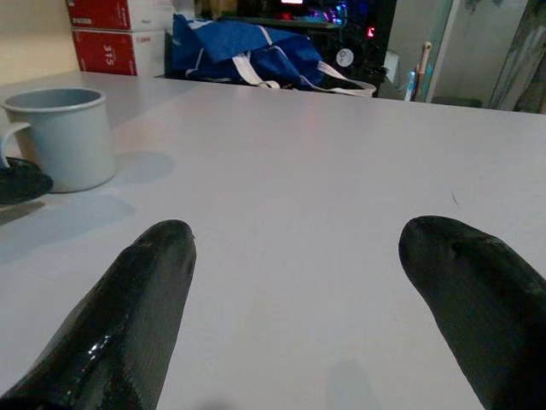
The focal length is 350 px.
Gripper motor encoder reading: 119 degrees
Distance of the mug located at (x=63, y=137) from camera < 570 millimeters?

Yes

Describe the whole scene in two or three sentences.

A mostly empty, pale tabletop stretches away between two dark gripper fingers, with a light-coloured mug standing at the left. Behind it are red and white boxes, a blue bag with white straps, and dark equipment with small glowing lights.

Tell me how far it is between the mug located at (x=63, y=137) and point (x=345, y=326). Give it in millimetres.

Estimated: 272 millimeters.

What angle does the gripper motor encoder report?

119 degrees

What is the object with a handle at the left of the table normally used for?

Drinking hot beverages

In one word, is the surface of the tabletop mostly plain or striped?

Plain

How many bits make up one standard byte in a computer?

A standard byte is made up of eight bits.

